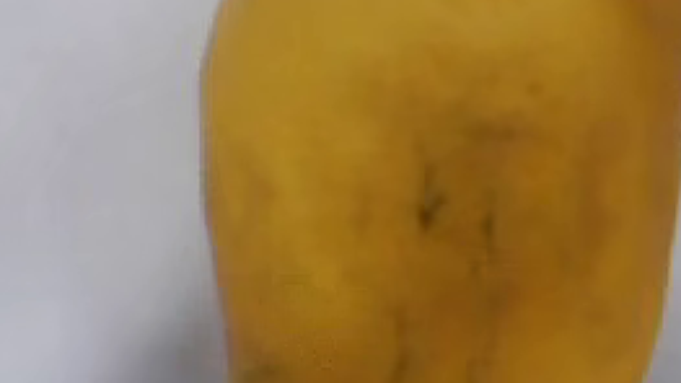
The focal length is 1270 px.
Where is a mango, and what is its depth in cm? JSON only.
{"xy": [449, 151], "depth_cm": 14.1}
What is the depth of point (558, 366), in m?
0.153
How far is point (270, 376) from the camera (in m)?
0.159
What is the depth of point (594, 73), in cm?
14.1
